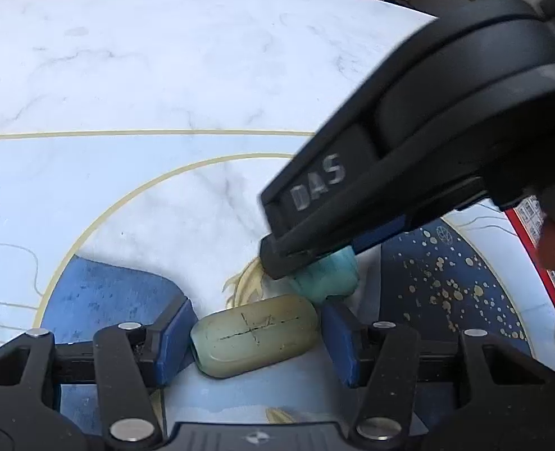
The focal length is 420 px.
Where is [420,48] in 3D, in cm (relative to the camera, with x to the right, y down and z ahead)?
(2.3, -2.8, 5.9)

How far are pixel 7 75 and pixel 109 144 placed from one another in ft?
0.367

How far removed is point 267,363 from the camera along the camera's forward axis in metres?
0.156

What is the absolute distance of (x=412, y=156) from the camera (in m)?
0.065

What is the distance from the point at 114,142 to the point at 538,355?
0.274m

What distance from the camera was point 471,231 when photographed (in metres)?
0.252

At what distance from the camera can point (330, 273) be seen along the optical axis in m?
0.166

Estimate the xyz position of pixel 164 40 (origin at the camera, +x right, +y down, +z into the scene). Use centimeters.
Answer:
(-8.9, -14.8, 30.5)

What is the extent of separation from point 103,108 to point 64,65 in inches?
2.50

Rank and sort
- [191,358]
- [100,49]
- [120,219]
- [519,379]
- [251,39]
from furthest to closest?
[251,39] > [100,49] > [120,219] > [191,358] > [519,379]

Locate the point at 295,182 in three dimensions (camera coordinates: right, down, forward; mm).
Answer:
(4, -10, 95)

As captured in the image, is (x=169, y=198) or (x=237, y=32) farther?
(x=237, y=32)

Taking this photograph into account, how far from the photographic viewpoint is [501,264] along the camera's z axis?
0.240m

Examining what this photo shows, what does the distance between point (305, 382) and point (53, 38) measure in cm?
30.5

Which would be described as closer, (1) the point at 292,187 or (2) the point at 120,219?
(1) the point at 292,187

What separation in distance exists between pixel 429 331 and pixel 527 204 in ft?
0.426

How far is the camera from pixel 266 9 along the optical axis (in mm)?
385

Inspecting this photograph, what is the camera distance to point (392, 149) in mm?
70

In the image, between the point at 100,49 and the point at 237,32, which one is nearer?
the point at 100,49

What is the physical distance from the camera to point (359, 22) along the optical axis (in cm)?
42.2

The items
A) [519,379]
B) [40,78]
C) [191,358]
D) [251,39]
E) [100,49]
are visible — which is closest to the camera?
[519,379]

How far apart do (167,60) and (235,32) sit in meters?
0.081

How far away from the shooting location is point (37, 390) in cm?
6.5
